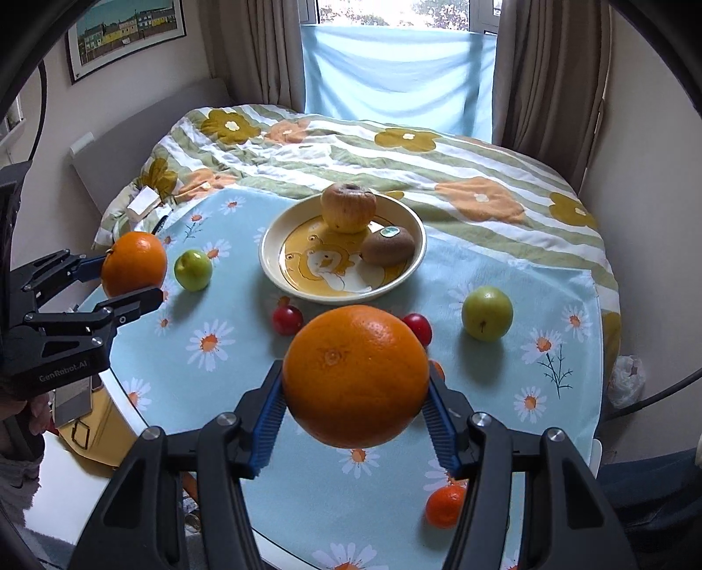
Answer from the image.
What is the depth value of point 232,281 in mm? 330 mm
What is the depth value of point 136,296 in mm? 129 mm
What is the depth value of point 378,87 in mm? 1172 mm
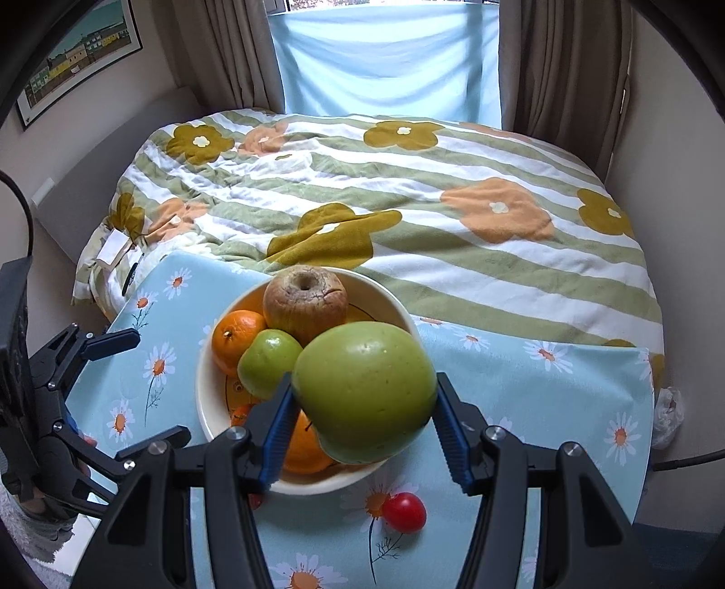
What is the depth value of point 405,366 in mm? 88 mm
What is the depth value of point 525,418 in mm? 199 mm
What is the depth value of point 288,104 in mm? 1219 mm
